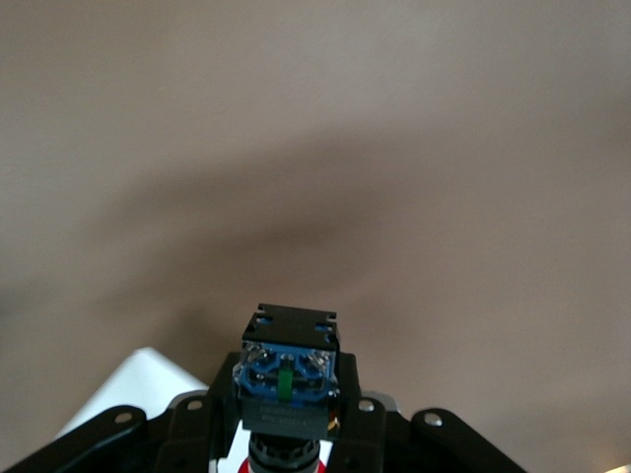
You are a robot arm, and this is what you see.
Input: Guess how far the button near x=288, y=379 is from the lens. A rough figure will do.
Output: ~5 inches
Input: Is it more than 10 inches from the camera to the spot at x=91, y=284? Return a boolean.
Output: true
Input: Give the 3D distance separating the spot at x=443, y=406 and the spot at x=283, y=309. A rough figure will do.
Output: ~18 inches
Input: Who's farther from the camera here, the spot at x=411, y=58 or the spot at x=283, y=309?
Output: the spot at x=411, y=58
Input: Quick one: depth of the spot at x=471, y=238? A rough figure will do.
Output: ~17 inches
